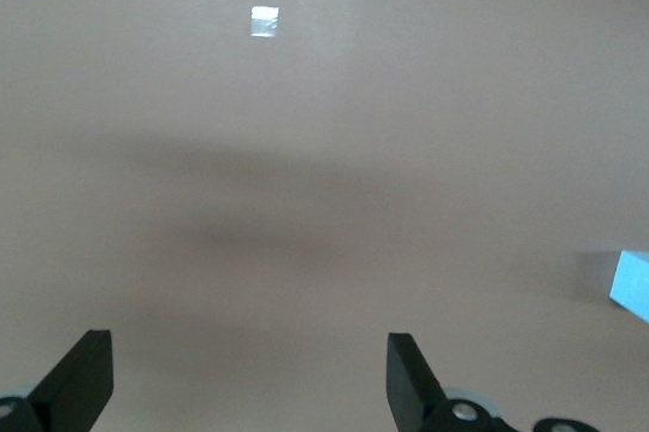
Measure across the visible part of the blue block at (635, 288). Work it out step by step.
Actual span ≈ 7.0 cm
Edges: (635, 252), (635, 314)
Apparent span = 314 - 252 = 62 px
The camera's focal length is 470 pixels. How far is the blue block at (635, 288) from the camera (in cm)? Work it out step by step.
Distance from the camera = focal length × actual span / apparent span = 470 × 7.0 / 62 = 53.1 cm
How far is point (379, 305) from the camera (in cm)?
55.4
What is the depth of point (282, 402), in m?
0.58
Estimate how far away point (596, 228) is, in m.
0.54
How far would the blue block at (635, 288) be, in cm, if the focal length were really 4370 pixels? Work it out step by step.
Distance from the camera = focal length × actual span / apparent span = 4370 × 7.0 / 62 = 493.4 cm
